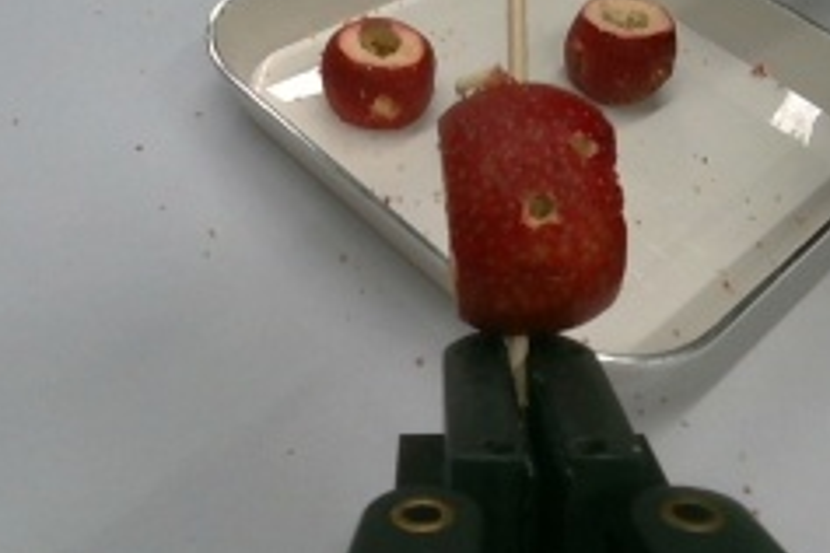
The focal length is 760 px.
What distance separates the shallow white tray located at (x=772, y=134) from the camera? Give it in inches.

8 in.

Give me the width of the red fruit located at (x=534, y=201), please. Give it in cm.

Approximately 2 cm.

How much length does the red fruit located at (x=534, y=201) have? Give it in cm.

I'd say 3 cm.

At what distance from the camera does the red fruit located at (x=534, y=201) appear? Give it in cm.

8 cm from the camera.

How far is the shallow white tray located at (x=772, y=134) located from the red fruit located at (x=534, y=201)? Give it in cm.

Close to 17 cm.

